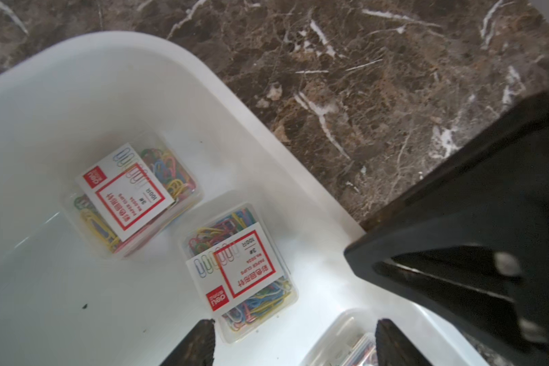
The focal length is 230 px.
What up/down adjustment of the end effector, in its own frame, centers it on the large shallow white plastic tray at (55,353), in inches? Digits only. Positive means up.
-2.0
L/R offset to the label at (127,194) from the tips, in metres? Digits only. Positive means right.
-0.100
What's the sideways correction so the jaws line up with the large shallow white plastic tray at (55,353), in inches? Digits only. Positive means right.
-5.7
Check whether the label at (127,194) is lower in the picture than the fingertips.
no
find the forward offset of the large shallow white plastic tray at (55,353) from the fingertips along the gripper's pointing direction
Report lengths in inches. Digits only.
0.9
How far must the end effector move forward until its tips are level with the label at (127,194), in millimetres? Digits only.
63
